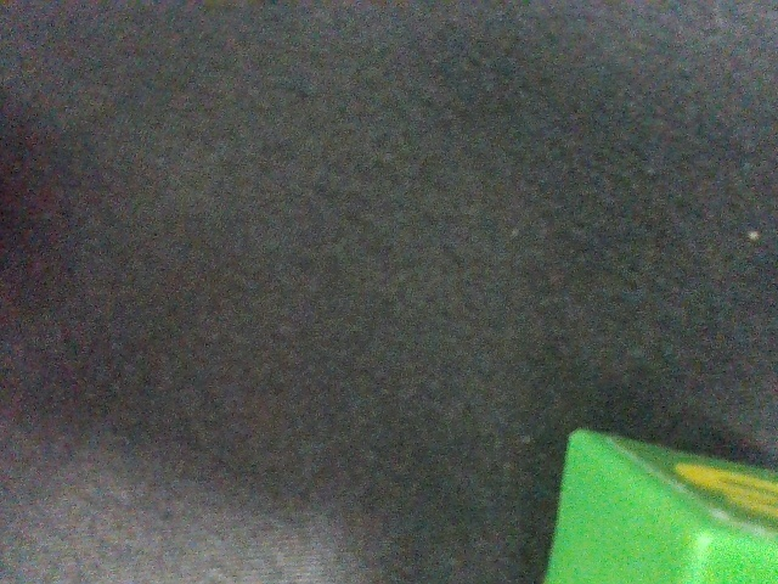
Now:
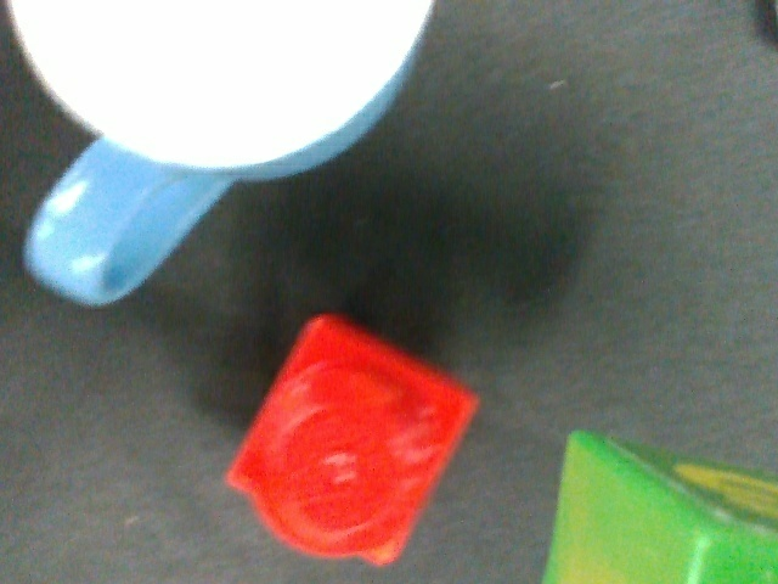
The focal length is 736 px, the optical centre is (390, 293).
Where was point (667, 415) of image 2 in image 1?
out of view
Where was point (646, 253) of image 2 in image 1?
out of view
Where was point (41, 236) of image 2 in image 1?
out of view
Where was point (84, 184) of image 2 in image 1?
out of view
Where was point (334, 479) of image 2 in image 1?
out of view
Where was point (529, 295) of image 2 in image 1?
out of view
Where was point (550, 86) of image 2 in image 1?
out of view
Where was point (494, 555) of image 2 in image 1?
out of view
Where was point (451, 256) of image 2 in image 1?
out of view
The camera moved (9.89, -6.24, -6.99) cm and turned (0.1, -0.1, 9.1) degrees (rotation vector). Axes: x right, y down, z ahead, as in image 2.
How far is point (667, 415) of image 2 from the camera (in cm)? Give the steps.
Match in image 1: out of view, so can't triangulate
Depth ≈ 16.0 cm
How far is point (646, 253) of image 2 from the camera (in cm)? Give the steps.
Match in image 1: out of view, so can't triangulate
Depth ≈ 16.0 cm
